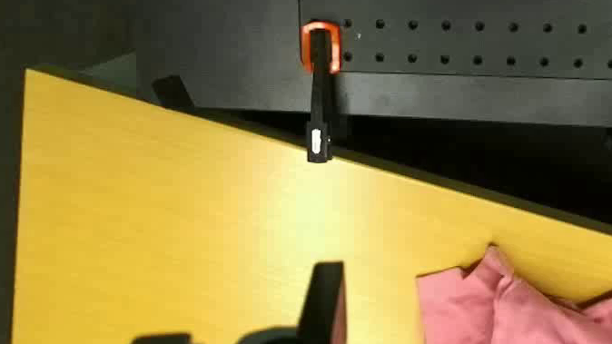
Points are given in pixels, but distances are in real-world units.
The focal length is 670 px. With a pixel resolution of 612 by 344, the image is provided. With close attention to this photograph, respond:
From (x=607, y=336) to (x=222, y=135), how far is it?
0.365 metres

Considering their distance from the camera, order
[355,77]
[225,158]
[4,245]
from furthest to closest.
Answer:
1. [4,245]
2. [225,158]
3. [355,77]

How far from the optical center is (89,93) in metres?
0.611

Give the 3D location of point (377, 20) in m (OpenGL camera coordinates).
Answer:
(0.055, 0.116, -0.515)

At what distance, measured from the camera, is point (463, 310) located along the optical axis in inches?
23.05

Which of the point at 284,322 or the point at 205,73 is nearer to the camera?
the point at 205,73

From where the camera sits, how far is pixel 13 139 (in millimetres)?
1577

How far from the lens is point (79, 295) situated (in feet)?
2.247

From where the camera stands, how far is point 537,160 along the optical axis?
1.234m

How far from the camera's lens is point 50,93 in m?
0.621

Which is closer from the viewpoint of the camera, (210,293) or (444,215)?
(444,215)

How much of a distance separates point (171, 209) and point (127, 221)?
4.6 centimetres

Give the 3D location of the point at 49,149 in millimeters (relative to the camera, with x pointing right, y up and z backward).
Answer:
(-224, 19, -639)

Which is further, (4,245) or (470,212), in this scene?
(4,245)

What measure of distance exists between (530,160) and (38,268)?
0.887 metres

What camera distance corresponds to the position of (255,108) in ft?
1.866

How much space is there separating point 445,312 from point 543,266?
99 mm

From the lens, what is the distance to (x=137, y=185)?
629mm

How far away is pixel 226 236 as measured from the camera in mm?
625

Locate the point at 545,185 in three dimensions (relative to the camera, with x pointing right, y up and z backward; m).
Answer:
(0.464, -0.025, -1.246)

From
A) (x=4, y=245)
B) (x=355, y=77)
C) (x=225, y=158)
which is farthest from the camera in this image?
(x=4, y=245)

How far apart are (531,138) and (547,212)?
70.9cm
